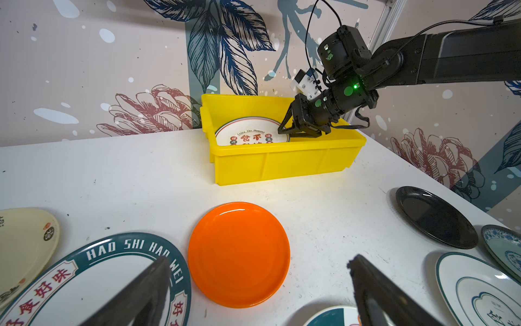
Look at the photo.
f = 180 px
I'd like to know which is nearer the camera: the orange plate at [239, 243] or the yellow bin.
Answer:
orange plate
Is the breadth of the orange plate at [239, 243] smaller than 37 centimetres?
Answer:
Yes.
